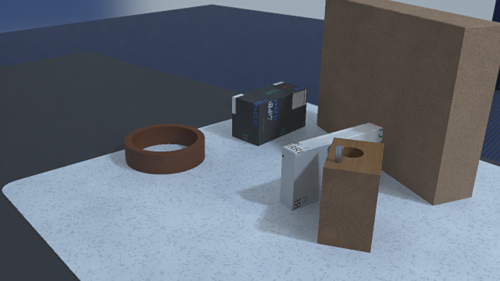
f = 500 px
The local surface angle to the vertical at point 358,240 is 0°.
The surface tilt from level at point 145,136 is 90°.
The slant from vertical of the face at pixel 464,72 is 0°.
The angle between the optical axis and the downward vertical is 67°.
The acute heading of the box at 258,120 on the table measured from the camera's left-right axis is 47°.
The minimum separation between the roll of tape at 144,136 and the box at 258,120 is 0.054 m.
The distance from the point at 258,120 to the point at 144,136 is 0.138 m.
